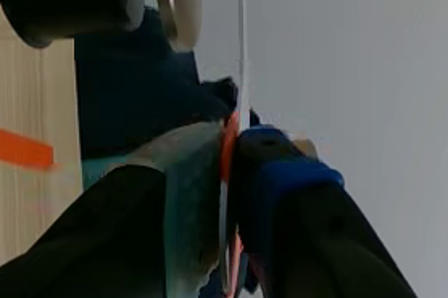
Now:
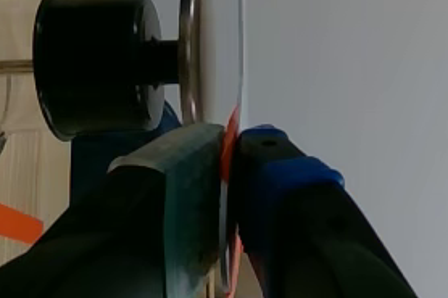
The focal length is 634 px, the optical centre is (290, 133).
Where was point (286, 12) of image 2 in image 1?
out of view
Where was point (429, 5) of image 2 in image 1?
out of view
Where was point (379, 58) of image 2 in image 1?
out of view
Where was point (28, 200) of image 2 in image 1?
[34, 126]
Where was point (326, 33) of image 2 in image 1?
out of view
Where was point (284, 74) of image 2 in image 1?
out of view
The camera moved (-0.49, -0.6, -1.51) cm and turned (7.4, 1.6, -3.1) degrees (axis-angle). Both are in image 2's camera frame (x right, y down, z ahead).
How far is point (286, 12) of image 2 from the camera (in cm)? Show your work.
In image 1: out of view, so can't triangulate
Depth: about 100.2 cm
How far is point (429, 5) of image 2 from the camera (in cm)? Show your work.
In image 1: out of view, so can't triangulate
Depth: about 101.3 cm
